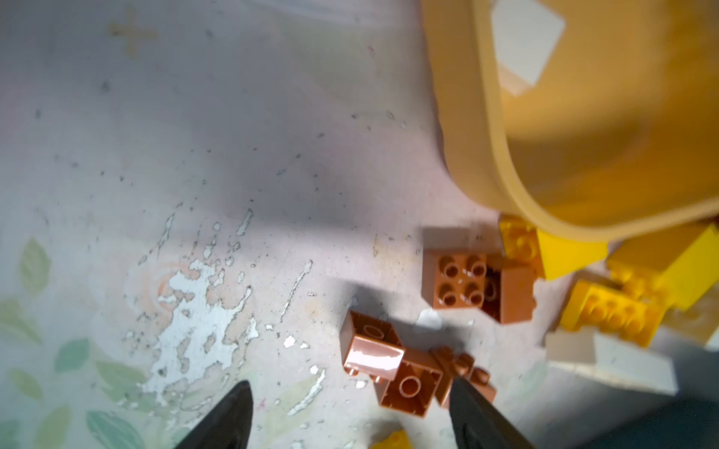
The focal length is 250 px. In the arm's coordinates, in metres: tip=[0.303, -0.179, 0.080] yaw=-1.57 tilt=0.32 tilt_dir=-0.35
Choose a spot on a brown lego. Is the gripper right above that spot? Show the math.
Brown lego: at (370, 343)
Where the gripper would land: (336, 306)
Gap right in the picture ≈ 0.016 m
Gap up in the picture ≈ -0.007 m
Picture right, in the arm's axes = (cos(yaw), sin(yaw)) = (cos(-1.57), sin(-1.57)) = (0.001, -1.000)
Picture up, in the arm's axes = (-sin(yaw), cos(yaw)) = (1.000, 0.001)
Move = gap right × picture right + gap up × picture up = 0.016 × (0.001, -1.000) + (-0.007) × (1.000, 0.001) = (-0.007, -0.016) m
Goal = tip + move = (0.303, -0.179) + (-0.007, -0.016) = (0.296, -0.195) m
Distance to move = √((-0.007)² + (-0.016)²) = 0.017 m
Lined up (within 0.02 m)? 0.017 < 0.02, so yes
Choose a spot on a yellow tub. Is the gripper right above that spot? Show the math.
Yellow tub: at (592, 155)
Where the gripper would land: (336, 306)
Gap right in the picture ≈ 0.165 m
Gap up in the picture ≈ 0.091 m
Picture right, in the arm's axes = (cos(yaw), sin(yaw)) = (cos(-1.57), sin(-1.57)) = (0.001, -1.000)
Picture up, in the arm's axes = (-sin(yaw), cos(yaw)) = (1.000, 0.001)
Move = gap right × picture right + gap up × picture up = 0.165 × (0.001, -1.000) + 0.091 × (1.000, 0.001) = (0.091, -0.165) m
Goal = tip + move = (0.303, -0.179) + (0.091, -0.165) = (0.394, -0.344) m
Distance to move = √(0.091² + (-0.165)²) = 0.188 m
Lined up (within 0.02 m)? 0.188 ≥ 0.02, so no
